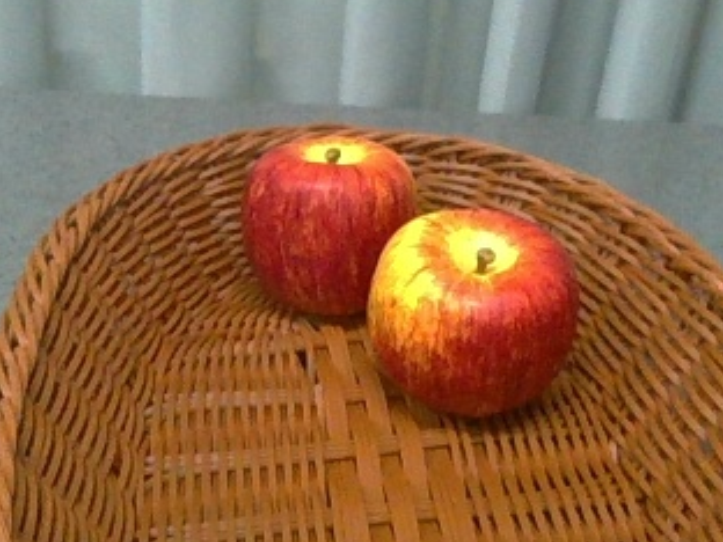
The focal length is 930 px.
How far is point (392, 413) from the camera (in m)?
0.33
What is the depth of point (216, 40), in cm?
64.7
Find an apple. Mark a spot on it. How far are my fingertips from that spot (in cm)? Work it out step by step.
Where the fingertips would meet: pixel (335, 472), depth ≈ 10.2 cm
Apple: pixel (473, 299), depth ≈ 29.2 cm
Ahead = object depth − fingertip depth = 29.2 − 10.2 = 19.0 cm
Right of the fingertips ≈ 6.0 cm
Down from the fingertips ≈ -1.4 cm
Total distance = √(ahead² + right² + down²) = √(19.0² + 6.0² + (-1.4)²) = 20.0 cm
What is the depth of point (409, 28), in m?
0.64
